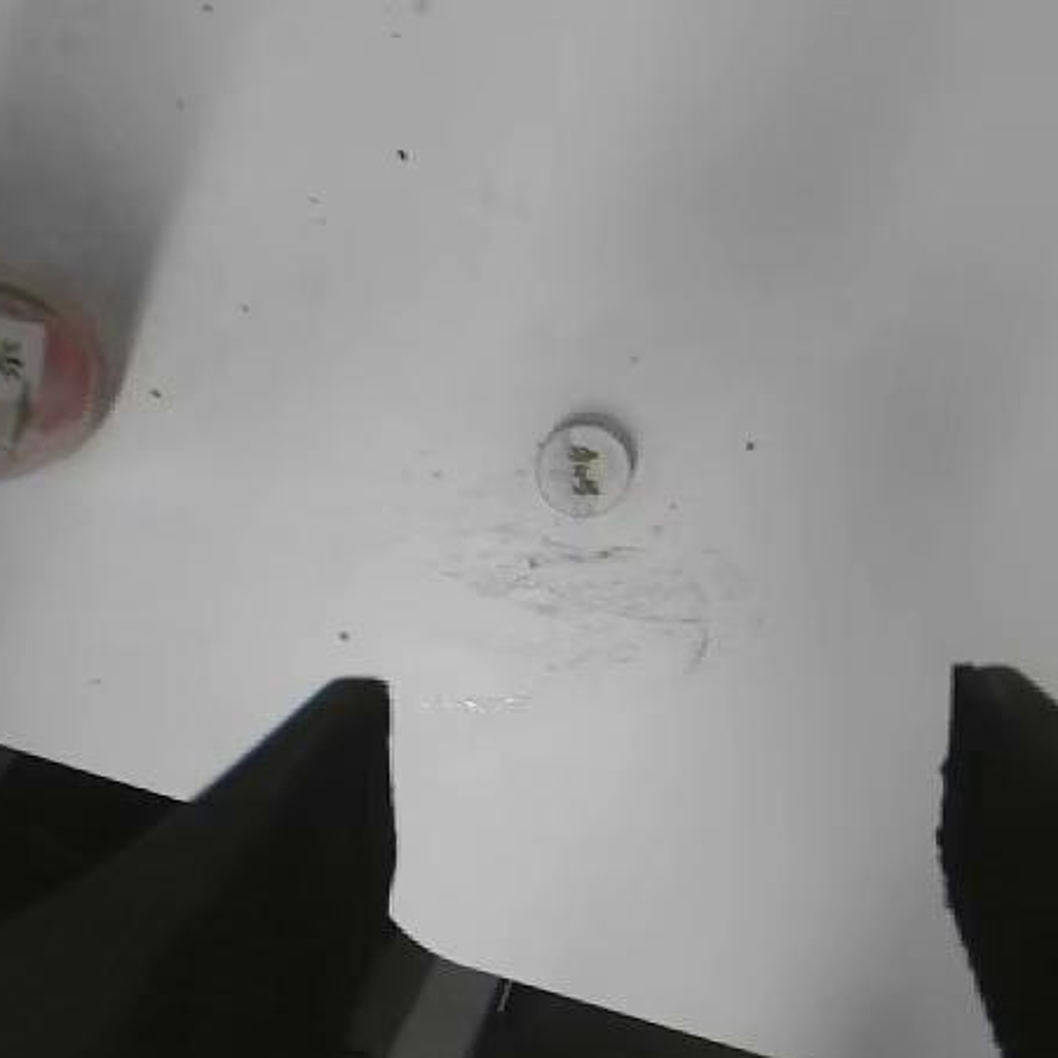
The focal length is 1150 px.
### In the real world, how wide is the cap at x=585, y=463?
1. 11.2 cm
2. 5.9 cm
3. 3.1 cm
3

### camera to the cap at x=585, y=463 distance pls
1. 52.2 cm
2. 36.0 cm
2

